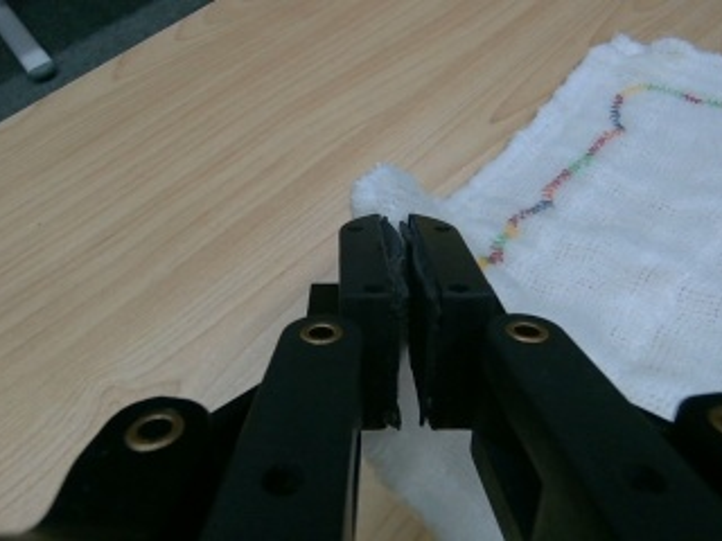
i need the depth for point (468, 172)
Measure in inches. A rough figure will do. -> 8 in
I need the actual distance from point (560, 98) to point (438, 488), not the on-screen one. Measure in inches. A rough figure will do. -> 8 in
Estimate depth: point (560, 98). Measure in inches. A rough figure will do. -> 9 in
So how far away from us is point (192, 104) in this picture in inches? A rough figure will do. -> 10 in
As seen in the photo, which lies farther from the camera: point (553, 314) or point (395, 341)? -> Point (553, 314)
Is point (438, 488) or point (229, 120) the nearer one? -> Point (438, 488)
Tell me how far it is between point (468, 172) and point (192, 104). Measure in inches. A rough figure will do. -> 6 in
